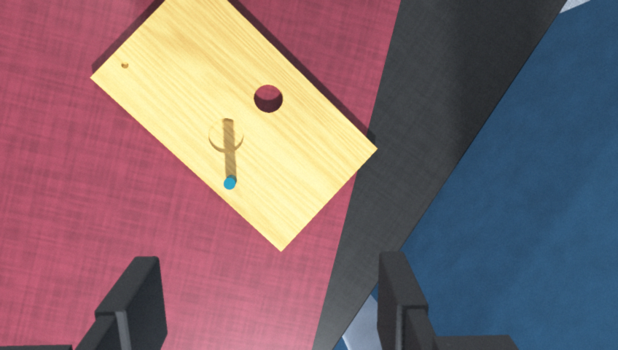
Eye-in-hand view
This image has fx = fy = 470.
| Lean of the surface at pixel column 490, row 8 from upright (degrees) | 90 |
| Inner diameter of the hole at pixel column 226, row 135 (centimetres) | 2.9 |
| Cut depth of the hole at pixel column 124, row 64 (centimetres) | 0.3 |
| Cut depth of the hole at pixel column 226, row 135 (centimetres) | 0.3 |
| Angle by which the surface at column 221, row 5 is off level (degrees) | 0 |
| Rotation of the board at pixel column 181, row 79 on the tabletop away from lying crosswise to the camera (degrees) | 44 |
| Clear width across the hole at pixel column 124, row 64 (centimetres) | 0.6 |
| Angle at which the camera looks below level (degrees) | 82 |
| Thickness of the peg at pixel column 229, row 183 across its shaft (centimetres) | 0.9 |
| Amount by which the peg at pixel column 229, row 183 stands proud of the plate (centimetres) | 3.7 |
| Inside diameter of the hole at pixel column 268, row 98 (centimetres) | 2.5 |
